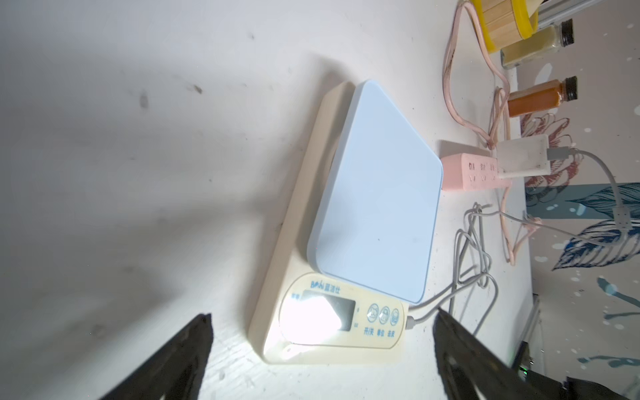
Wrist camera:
Input: Measured only along the gripper's pointing direction, how far away from the fingertips is the pink power strip?
A. 202mm
B. 438mm
C. 948mm
Output: A
Input: How far must the arm move sideways so the gripper is aligned with the pale blue platform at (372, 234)?
A. right: 35mm
B. left: 35mm
Output: A
Input: On which side, left or right, of the fingers is the pink power strip?
A. right
B. left
Output: A
Input: Give the lateral move that would center the gripper on the scale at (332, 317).
Output: right: 8mm
Input: What's the vertical misalignment between the gripper heading and the pale blue platform, seen in the wrist cam?
Output: up: 1mm
Input: Going 20mm along the direction the fingers point: short of the pale blue platform still?
A. No
B. Yes
Output: B
Input: If the hand keeps moving straight where it points, how far until the fingertips are level with the scale?
A. 31mm
B. 51mm
Output: A
